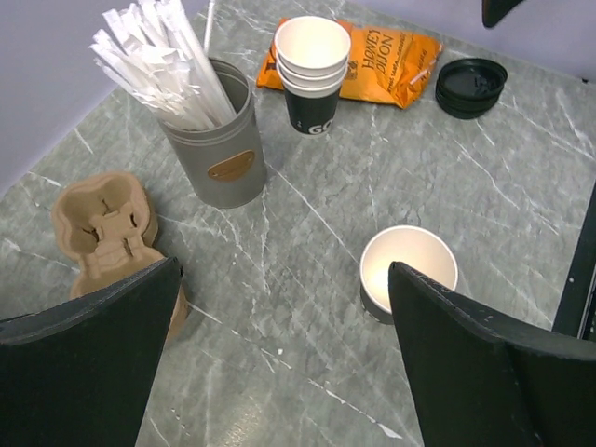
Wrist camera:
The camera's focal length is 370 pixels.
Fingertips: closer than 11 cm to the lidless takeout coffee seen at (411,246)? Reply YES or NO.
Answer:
NO
